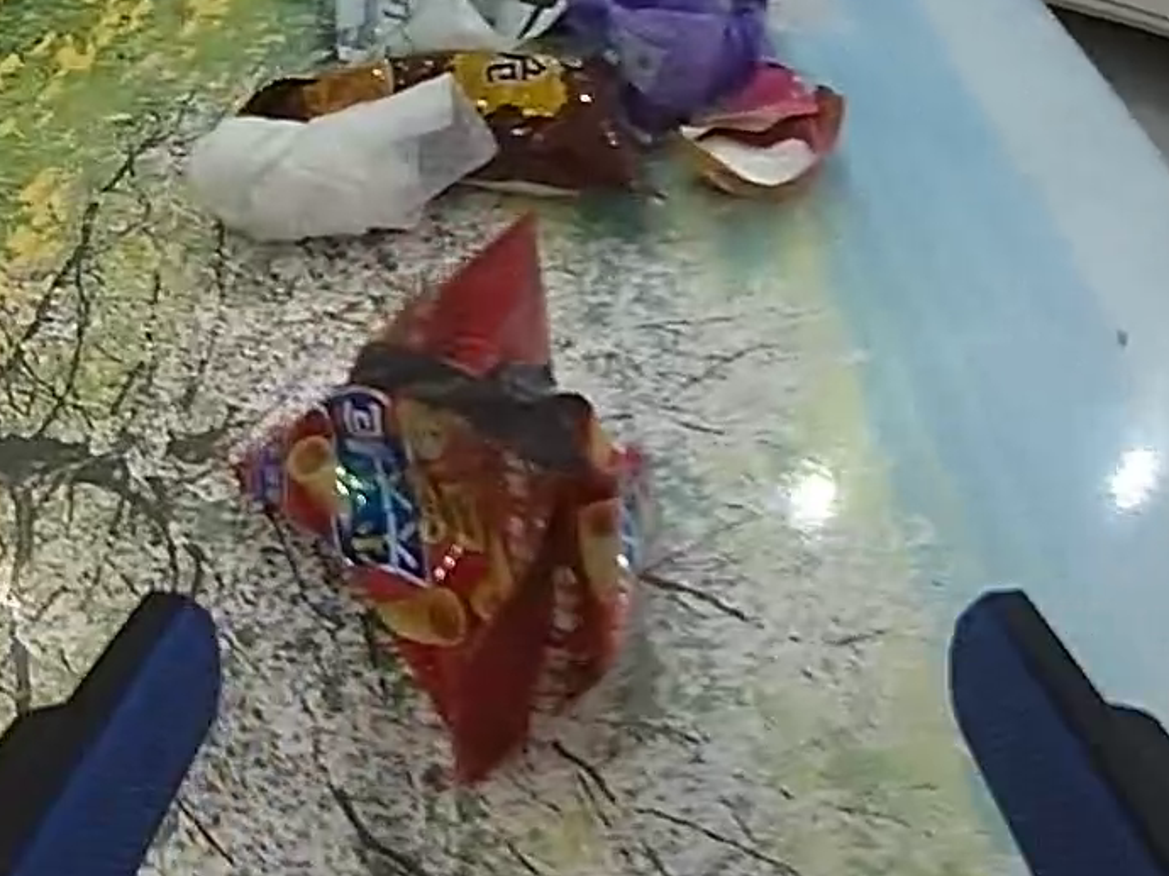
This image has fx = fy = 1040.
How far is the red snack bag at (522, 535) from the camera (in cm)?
16.5
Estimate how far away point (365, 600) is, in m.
0.190
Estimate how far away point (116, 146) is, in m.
0.269
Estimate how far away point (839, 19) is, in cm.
41.6
